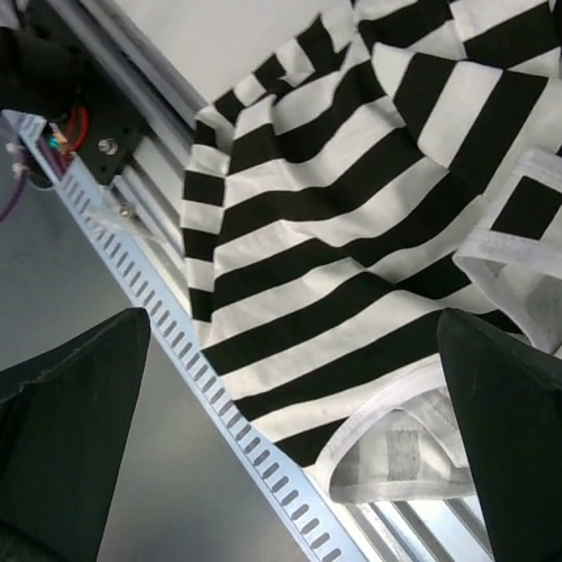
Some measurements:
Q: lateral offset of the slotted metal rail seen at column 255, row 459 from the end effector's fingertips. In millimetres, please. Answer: left 28 millimetres
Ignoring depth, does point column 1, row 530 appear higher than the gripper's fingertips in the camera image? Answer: no
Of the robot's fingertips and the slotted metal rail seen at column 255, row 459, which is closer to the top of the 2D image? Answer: the robot's fingertips
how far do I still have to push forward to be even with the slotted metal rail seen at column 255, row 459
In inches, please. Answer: ~1.6 inches
